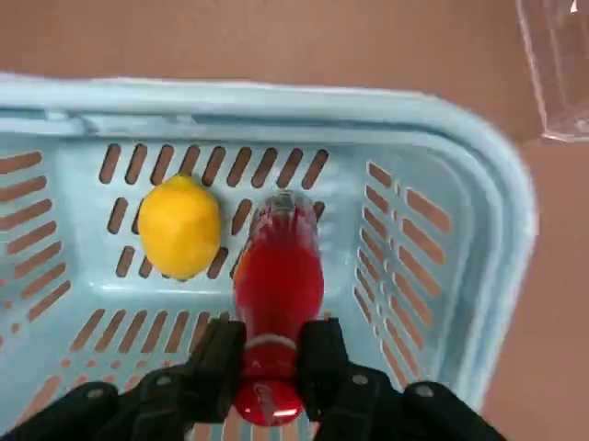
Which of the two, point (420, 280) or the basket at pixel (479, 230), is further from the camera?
Point (420, 280)
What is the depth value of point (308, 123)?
125 mm
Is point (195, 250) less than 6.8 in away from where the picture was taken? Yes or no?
No
